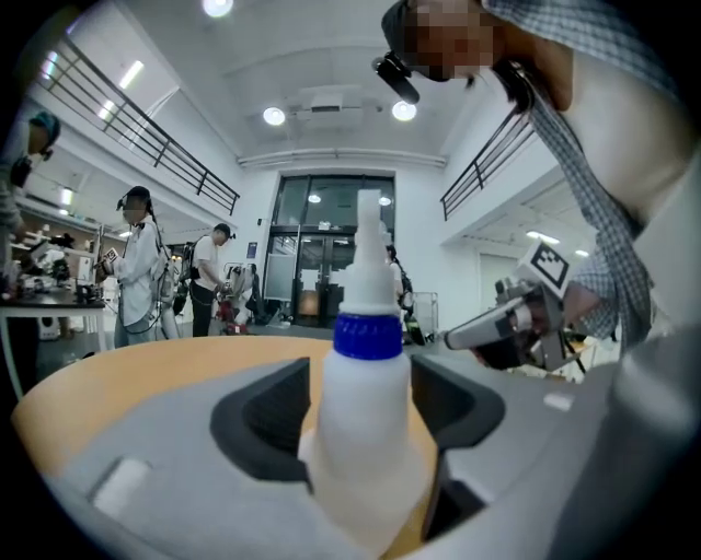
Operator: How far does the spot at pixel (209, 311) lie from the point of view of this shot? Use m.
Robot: ~1.407 meters
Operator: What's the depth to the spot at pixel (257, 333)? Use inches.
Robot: ~104.1 inches
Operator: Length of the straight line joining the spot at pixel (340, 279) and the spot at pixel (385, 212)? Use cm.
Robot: ~195.8 centimeters
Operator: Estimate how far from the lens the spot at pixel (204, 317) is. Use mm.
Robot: ~1321 millimeters
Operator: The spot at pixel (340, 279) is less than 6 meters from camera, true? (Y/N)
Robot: Y
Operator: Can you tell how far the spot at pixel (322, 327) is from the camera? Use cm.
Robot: ~357.1 centimeters
